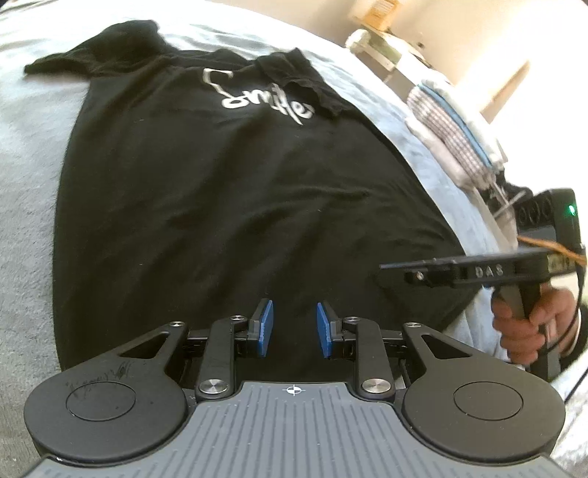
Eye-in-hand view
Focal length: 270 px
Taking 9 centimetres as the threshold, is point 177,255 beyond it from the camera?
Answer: yes
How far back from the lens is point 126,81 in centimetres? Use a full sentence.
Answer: Judging by eye, point 126,81 is 19.5 centimetres from the camera.
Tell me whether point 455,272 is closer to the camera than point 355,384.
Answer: no
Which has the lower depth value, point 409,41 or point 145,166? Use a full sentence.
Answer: Measured from the camera, the closer of point 409,41 and point 145,166 is point 145,166.
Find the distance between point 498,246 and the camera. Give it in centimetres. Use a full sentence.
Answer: The distance between the lens and point 498,246 is 50.7 centimetres.
